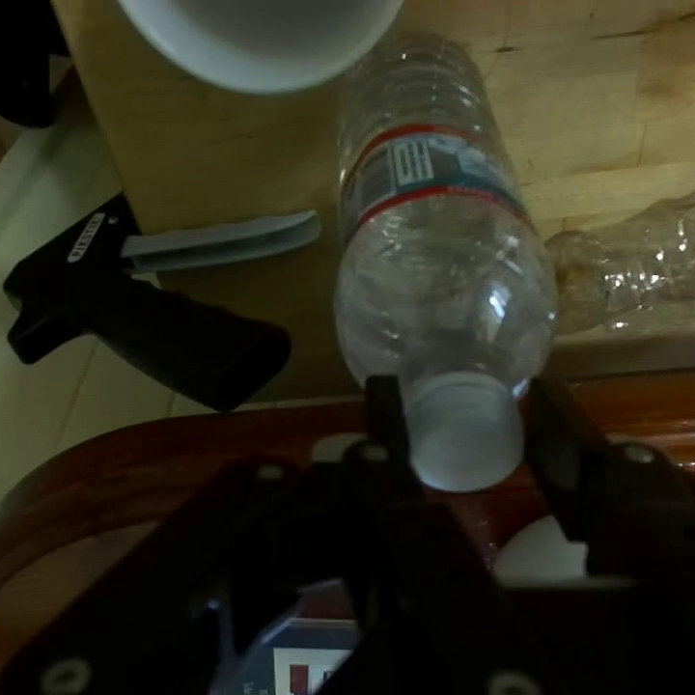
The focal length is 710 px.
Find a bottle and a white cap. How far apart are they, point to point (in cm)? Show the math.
Bottle: pixel (445, 283), depth ~ 18.1 cm
White cap: pixel (462, 416), depth ~ 16.0 cm
Difference in the image plane ~ 3.2 cm
Depth difference = 18.1 - 16.0 = 2.1 cm
Distance = sqrt(difference in the image plane**2 + depth difference**2) = sqrt(3.2**2 + 2.1**2) = 3.8 cm
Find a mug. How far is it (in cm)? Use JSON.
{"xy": [261, 46], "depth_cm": 20.7}
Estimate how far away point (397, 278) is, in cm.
18.5
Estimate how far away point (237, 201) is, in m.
0.339
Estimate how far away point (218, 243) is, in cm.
33.9
